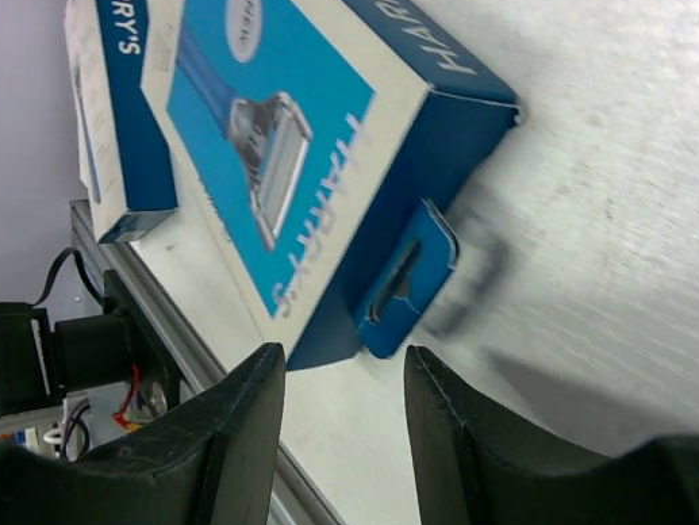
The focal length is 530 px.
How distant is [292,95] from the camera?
0.164m

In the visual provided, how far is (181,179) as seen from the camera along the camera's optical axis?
1.145 feet

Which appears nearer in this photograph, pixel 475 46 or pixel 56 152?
pixel 475 46

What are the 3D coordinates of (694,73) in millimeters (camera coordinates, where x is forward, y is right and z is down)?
(106, 68, -37)

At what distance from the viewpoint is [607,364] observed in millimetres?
126

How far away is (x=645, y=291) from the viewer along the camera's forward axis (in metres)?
0.117

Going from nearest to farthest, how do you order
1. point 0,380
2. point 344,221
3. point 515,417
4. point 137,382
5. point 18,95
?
1. point 515,417
2. point 344,221
3. point 0,380
4. point 137,382
5. point 18,95

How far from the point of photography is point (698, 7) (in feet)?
0.344

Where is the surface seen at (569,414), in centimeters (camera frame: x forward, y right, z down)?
(13.5, 5.7, 3.9)

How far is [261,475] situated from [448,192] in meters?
0.090

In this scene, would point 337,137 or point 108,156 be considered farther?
point 108,156

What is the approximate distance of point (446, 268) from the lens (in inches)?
5.43

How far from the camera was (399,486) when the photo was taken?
0.195 metres

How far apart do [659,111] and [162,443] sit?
0.115m

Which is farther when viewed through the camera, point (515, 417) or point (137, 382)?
point (137, 382)

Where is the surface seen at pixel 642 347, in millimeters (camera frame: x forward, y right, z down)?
(119, 66, 19)

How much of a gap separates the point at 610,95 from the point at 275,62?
0.099 metres

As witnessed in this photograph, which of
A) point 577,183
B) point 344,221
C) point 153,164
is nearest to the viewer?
point 577,183

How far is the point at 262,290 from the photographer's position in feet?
0.627

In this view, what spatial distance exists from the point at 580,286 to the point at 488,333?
0.108ft

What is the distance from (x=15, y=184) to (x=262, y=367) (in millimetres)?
639

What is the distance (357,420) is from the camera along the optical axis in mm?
212

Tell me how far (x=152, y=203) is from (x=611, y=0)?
0.297 m
